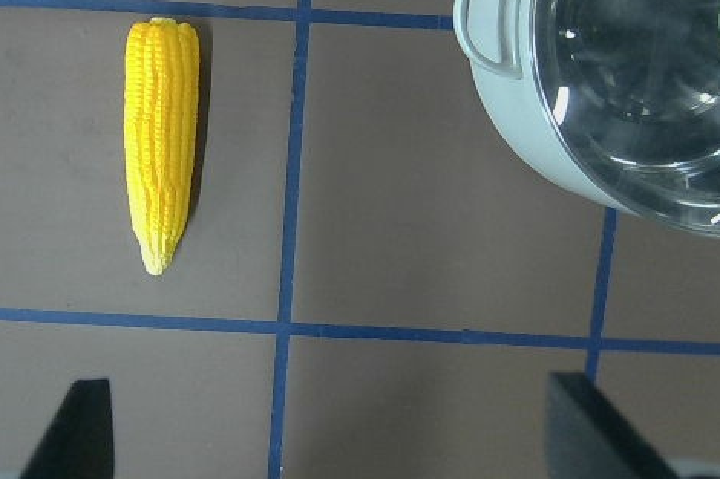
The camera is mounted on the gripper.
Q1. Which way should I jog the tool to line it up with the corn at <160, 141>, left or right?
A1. Left, no doubt.

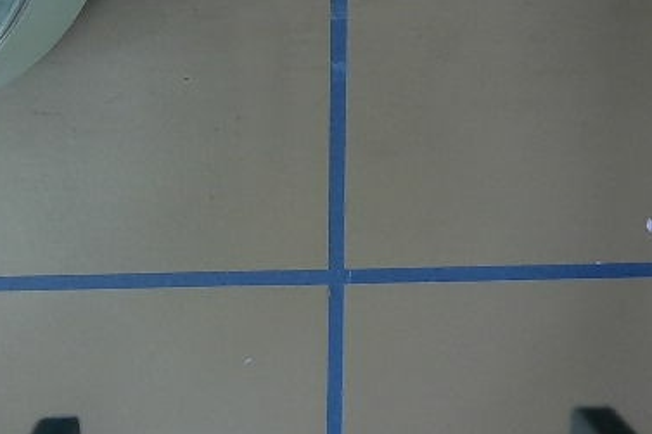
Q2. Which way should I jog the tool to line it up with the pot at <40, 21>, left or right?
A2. Left, no doubt.

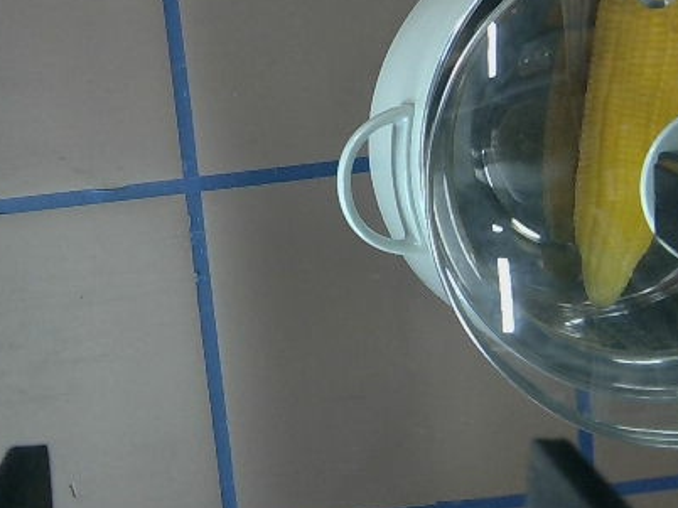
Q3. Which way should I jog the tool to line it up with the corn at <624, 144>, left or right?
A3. Right, no doubt.

